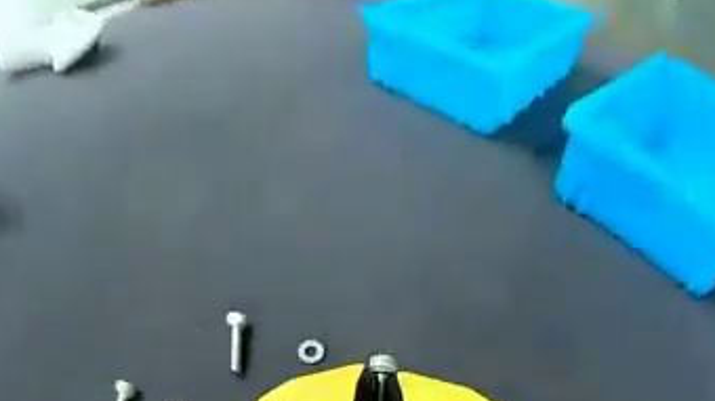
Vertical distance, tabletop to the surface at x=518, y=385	0.0 cm
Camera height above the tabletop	16.2 cm
